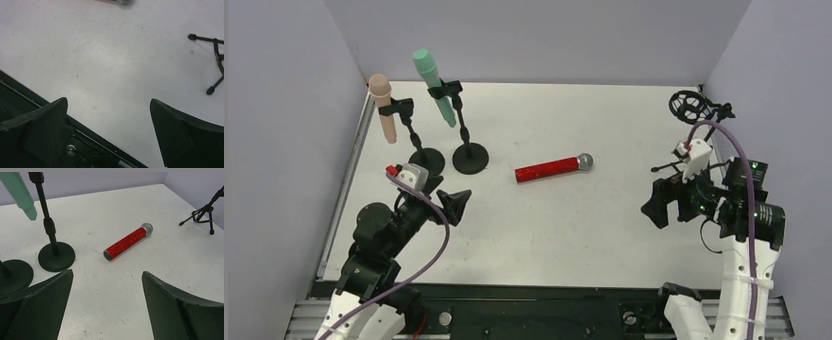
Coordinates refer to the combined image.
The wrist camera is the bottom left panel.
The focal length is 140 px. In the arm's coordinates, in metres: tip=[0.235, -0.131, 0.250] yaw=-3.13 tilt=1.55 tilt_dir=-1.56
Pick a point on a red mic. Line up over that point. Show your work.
Red mic: at (127, 241)
Spot straight below the gripper: (94, 324)
Gap right in the picture ~ 0.088 m
Gap up in the picture ~ 0.258 m
Picture right, in the arm's axes = (cos(yaw), sin(yaw)) = (cos(-3.13), sin(-3.13)) = (-1.000, -0.012)
Picture up, in the arm's axes = (-sin(yaw), cos(yaw)) = (0.012, -1.000)
Move = gap right * picture right + gap up * picture up = 0.088 * (-1.000, -0.012) + 0.258 * (0.012, -1.000) = (-0.085, -0.259) m
New position = tip + move = (0.235, -0.131) + (-0.085, -0.259) = (0.150, -0.390) m
Length of the move = sqrt((-0.085)**2 + (-0.259)**2) = 0.273 m
Already lined up (within 0.02 m)? 0.273 >= 0.02, so no
